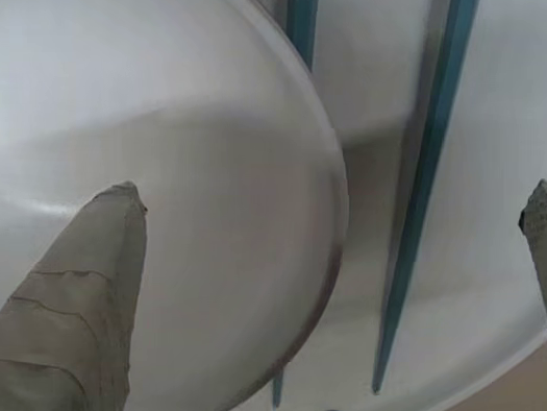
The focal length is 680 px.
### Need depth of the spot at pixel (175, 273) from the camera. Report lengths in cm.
18.6 cm.

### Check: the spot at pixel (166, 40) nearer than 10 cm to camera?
No.

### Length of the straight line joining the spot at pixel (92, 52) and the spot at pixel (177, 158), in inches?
1.3 in.

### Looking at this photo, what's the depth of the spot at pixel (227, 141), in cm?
17.0 cm.

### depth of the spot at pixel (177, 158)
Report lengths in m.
0.180 m.

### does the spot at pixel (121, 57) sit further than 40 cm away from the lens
No.

